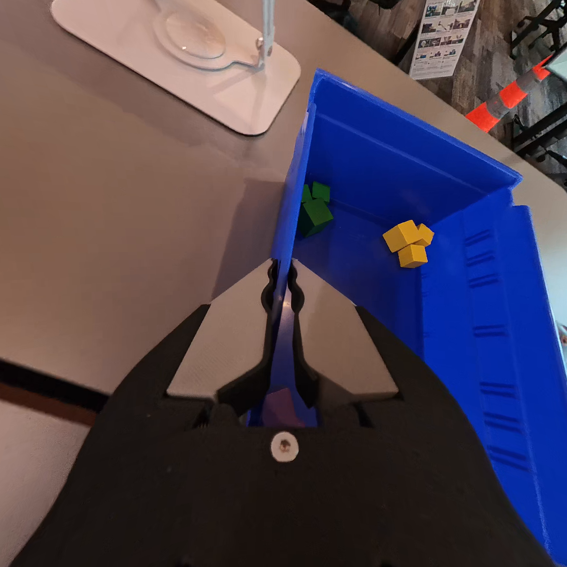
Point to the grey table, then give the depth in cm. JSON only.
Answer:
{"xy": [107, 214], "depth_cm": 19.5}

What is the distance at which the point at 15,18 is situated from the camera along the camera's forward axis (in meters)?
0.214

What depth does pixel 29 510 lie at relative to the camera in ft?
0.450

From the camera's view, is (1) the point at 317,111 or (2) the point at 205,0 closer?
(1) the point at 317,111

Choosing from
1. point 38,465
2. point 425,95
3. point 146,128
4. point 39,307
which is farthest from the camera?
point 425,95

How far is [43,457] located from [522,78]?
1928mm

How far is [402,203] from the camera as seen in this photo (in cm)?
26.0

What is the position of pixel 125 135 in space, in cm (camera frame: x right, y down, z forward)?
(-14.5, -13.5, 21.7)

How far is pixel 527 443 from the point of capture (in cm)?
16.2

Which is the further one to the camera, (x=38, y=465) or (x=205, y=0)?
(x=205, y=0)

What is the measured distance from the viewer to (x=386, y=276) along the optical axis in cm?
26.6

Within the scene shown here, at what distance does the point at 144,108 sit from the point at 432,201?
0.306 metres

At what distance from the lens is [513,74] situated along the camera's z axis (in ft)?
8.505

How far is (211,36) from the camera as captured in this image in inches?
10.60

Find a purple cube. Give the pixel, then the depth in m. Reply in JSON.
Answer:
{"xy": [280, 409], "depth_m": 0.179}

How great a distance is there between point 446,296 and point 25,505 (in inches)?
13.91

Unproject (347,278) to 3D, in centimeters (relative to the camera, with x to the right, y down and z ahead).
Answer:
(6.7, -0.6, 25.0)

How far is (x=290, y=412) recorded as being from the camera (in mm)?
182

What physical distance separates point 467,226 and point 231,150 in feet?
0.847
